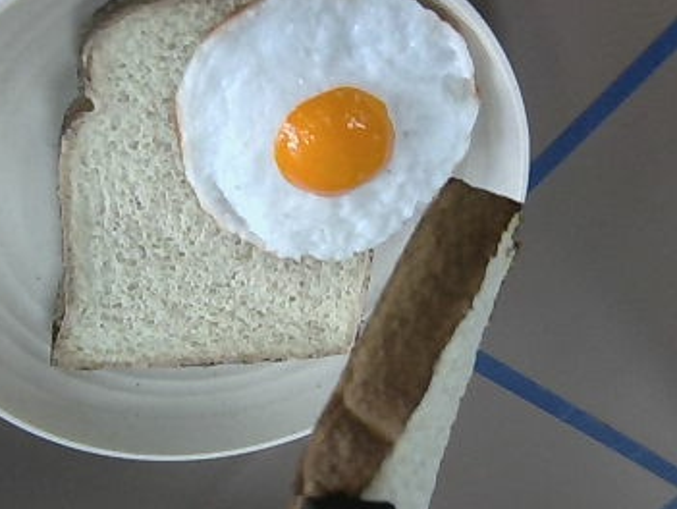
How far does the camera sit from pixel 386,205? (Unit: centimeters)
28.5 cm.
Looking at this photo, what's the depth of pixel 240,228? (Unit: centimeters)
28.0 cm.
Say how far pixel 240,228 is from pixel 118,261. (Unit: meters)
0.040 m.
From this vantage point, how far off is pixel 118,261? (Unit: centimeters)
28.1 cm.
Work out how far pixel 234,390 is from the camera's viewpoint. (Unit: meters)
0.339 m.
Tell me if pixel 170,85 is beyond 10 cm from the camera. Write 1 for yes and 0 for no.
1
